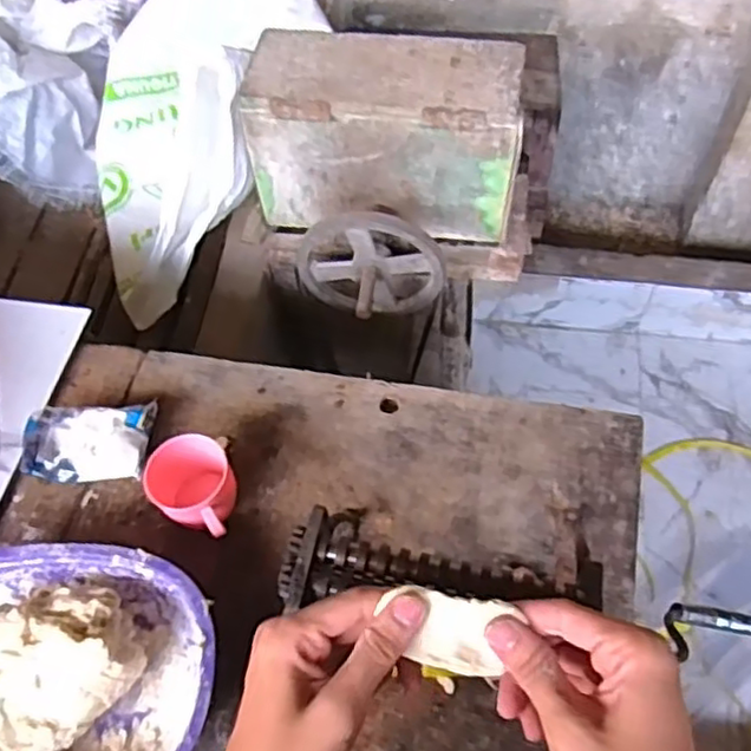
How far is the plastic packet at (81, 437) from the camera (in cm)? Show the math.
Opposite edges: (22, 448), (149, 441)
Real span ≈ 12.7 cm
Span in pixels = √((149 - 22)² + (448 - 441)²) = 127 px
Focal length ≈ 760 px
Depth = focal length × real span / span in pixels = 760 × 12.7 / 127 = 76.0 cm
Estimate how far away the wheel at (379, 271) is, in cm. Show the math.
Opposite edges: (295, 268), (445, 269)
Real span ≈ 20.3 cm
Span in pixels = √((445 - 295)² + (269 - 268)²) = 150 px
Depth = focal length × real span / span in pixels = 760 × 20.3 / 150 = 102.9 cm
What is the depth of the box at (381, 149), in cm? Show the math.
Opposite edges: (243, 135), (522, 135)
Real span ≈ 38.2 cm
Span in pixels = 522 - 243 = 279 px
Depth = focal length × real span / span in pixels = 760 × 38.2 / 279 = 104.1 cm
